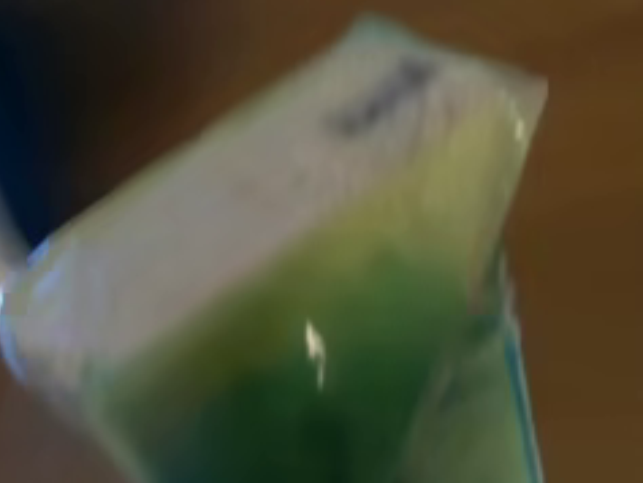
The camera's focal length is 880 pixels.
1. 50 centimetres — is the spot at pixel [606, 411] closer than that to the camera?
yes
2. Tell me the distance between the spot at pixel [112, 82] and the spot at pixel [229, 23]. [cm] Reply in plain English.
5.1 centimetres or so.
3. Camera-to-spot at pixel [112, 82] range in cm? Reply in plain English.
The camera is 30.8 centimetres from the spot at pixel [112, 82].
